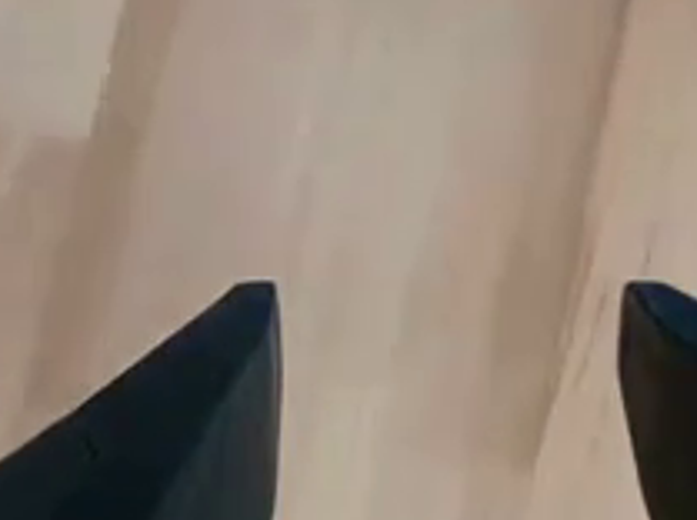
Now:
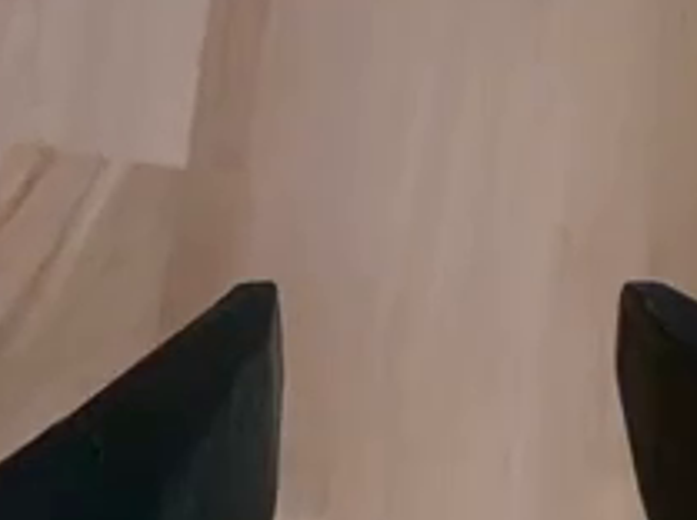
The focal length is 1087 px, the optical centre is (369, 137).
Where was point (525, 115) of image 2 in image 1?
[407, 120]
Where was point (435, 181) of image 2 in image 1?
[317, 173]
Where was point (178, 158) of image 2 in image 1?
[82, 133]
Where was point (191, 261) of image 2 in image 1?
[87, 227]
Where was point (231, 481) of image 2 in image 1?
on the gripper
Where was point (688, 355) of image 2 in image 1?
on the gripper
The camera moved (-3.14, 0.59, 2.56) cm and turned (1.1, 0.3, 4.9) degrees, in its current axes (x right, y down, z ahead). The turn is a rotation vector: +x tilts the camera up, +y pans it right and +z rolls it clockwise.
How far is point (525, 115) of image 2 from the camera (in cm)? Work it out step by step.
In image 1: (407, 120)
Lens distortion: small
With the camera's turn undone = (407, 120) rotated by (-1.1, -0.3, -4.9) degrees = (401, 138)
Shift in x = 401 - 525 = -124 px
Pixels from centre = 401 - 369 = 32 px
Depth = (focal length × move right - pixels from centre × move ahead) / shift = (1087 × (-3.14) - 32 × 2.56) / (-124) = (-3413.18 - 81.92) / (-124) = -3495.1 / (-124) = 28.2 cm
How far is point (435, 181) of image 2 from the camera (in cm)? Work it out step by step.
In image 1: (317, 173)
Lens distortion: small
With the camera's turn undone = (317, 173) rotated by (-1.1, -0.3, -4.9) degrees = (315, 198)
Shift in x = 315 - 435 = -120 px
Pixels from centre = 315 - 369 = -54 px
Depth = (focal length × move right - pixels from centre × move ahead) / shift = (1087 × (-3.14) - (-54) × 2.56) / (-120) = (-3413.18 - (-138.24)) / (-120) = -3274.94 / (-120) = 27.3 cm
